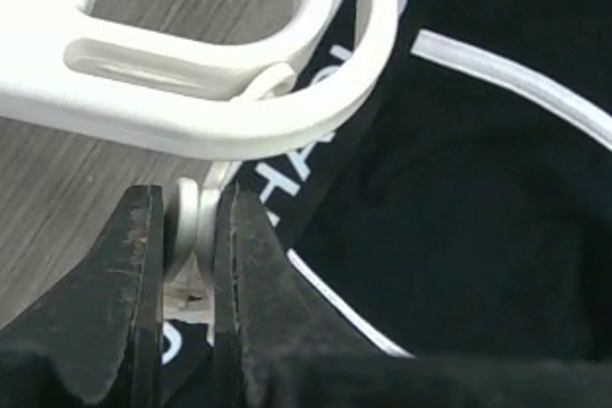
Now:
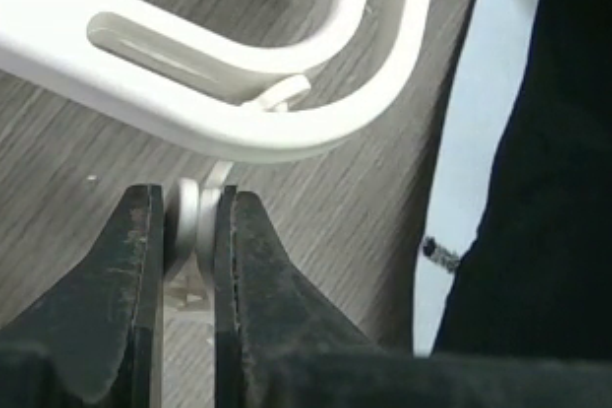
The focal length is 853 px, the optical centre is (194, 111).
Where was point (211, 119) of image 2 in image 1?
moved
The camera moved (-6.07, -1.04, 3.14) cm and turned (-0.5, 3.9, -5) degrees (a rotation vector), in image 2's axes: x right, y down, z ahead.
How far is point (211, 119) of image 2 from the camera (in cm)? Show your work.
In image 1: it moved, so can't triangulate
Depth by eye ≈ 13.2 cm
